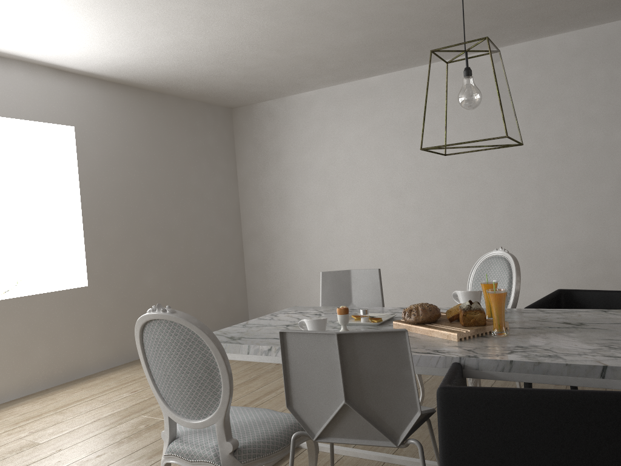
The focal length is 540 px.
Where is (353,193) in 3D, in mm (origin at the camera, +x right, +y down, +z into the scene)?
(417, -387, 5246)

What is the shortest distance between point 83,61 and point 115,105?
61 cm

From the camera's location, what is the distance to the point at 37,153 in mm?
4387

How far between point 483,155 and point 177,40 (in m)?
2.64

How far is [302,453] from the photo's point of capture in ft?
7.97

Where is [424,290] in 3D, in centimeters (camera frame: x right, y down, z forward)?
(105, 53, 493)

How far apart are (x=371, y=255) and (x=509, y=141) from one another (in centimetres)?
161

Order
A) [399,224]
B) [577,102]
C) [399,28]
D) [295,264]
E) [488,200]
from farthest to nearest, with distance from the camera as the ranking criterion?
[295,264] → [399,224] → [488,200] → [577,102] → [399,28]

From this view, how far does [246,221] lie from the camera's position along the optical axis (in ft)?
19.5

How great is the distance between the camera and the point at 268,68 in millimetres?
4556

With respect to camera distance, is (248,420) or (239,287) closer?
(248,420)

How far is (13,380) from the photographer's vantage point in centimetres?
370

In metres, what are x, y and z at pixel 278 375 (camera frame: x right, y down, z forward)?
(-0.23, 0.99, 3.75)

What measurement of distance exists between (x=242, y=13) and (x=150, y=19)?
58 cm

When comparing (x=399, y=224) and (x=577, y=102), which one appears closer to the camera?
(x=577, y=102)

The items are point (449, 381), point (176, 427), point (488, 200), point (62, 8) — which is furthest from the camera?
point (488, 200)

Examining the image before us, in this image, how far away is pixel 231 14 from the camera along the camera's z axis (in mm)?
3349

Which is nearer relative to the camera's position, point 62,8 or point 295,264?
point 62,8

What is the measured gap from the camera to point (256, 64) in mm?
4413

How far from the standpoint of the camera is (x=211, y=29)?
11.7ft

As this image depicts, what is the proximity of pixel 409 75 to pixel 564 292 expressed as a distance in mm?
2777

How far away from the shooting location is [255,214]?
586 centimetres

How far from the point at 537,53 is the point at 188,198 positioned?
3.36 metres
